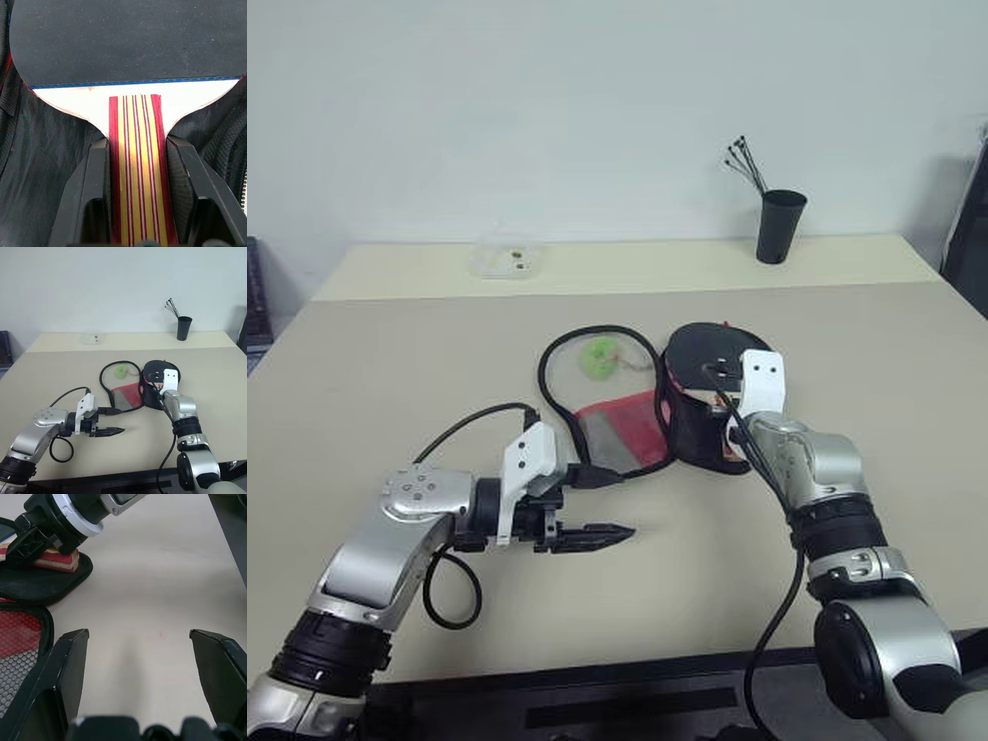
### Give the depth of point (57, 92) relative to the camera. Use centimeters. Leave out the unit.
10.4

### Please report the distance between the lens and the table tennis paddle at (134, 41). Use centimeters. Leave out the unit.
11.3

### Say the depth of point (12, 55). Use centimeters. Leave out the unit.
11.1

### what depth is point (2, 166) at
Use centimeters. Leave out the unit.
11.1

